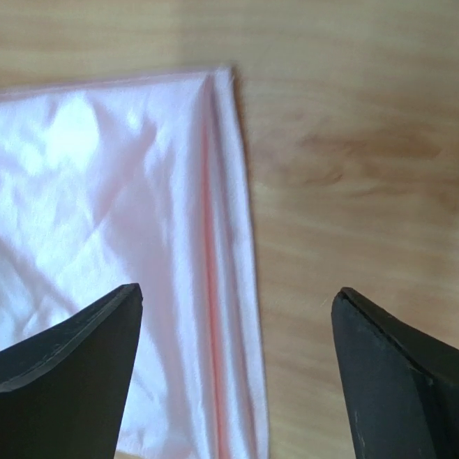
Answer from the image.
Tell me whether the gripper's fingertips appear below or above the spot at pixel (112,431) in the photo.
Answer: above
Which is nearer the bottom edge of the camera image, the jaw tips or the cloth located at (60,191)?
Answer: the jaw tips
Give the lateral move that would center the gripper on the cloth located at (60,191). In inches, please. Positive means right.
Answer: -4
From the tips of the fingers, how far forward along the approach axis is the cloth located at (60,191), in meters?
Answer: 0.10
